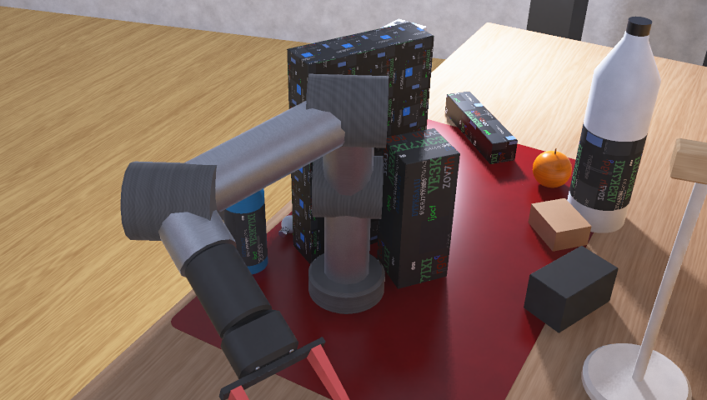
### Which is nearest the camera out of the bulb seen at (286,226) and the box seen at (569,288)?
the box

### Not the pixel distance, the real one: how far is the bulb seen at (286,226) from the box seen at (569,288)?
40.3 cm

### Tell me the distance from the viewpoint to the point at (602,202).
112.2 cm

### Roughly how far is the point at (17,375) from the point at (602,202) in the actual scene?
155.9 cm

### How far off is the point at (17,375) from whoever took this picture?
199.1 cm

